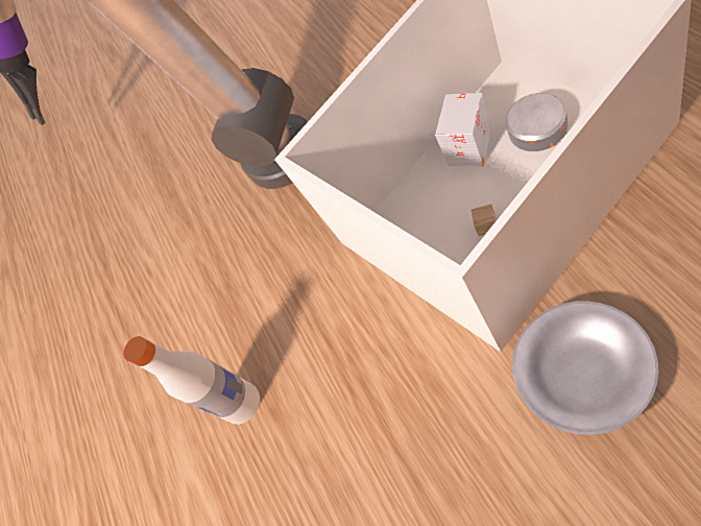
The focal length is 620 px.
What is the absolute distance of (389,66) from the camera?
2.698 ft

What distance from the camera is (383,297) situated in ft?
2.90

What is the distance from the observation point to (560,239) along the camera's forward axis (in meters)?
0.74

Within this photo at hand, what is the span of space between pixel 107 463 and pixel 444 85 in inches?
29.52

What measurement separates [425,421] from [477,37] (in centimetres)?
55.9

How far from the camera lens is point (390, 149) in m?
0.91

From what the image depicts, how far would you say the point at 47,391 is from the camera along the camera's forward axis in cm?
104.4

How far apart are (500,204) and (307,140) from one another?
0.29 meters

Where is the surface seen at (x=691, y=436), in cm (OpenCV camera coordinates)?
(36.7, 18.7, 66.3)

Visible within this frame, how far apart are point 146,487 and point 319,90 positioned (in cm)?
71.2

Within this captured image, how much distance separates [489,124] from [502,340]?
345mm

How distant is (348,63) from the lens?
1.13 meters

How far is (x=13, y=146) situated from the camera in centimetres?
142.0

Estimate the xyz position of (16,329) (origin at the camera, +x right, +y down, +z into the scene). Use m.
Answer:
(-0.600, 0.119, 1.142)

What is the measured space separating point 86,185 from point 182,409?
568mm

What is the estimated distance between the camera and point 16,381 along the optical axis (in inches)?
42.60

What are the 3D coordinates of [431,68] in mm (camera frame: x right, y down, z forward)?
(115, -276, 883)

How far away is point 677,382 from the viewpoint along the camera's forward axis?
692 millimetres
